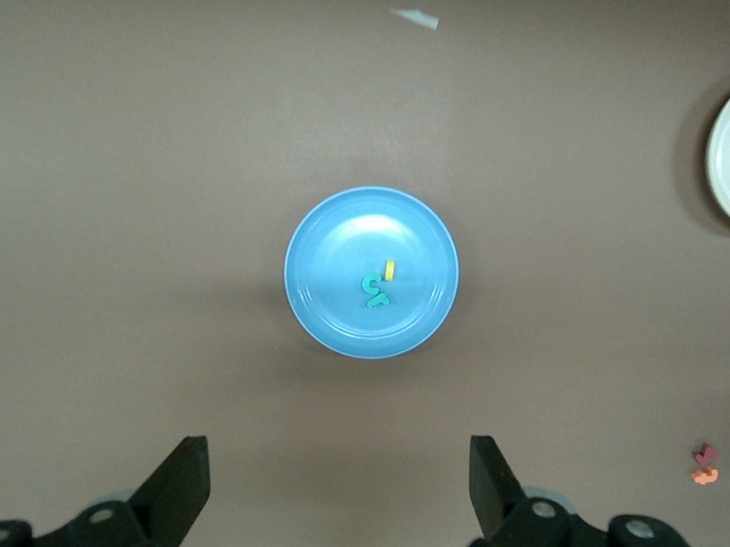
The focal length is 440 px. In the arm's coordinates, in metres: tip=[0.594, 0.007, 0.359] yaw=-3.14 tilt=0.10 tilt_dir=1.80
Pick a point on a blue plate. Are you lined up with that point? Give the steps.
Blue plate: at (342, 308)
Going straight down, the gripper lands at: (352, 274)
Offset right in the picture ≈ -0.013 m
Offset up in the picture ≈ -0.040 m
Picture right, in the arm's axes = (cos(yaw), sin(yaw)) = (cos(-3.14), sin(-3.14)) = (-1.000, -0.002)
Picture up, in the arm's axes = (-sin(yaw), cos(yaw)) = (0.002, -1.000)
Move = offset right · picture right + offset up · picture up = -0.013 · (-1.000, -0.002) + (-0.040) · (0.002, -1.000) = (0.013, 0.040) m
New position = tip + move = (0.594, 0.007) + (0.013, 0.040) = (0.607, 0.047) m
Length of the move = √(0.013² + 0.040²) = 0.042 m
Lined up (within 0.02 m)? 0.042 ≥ 0.02, so no
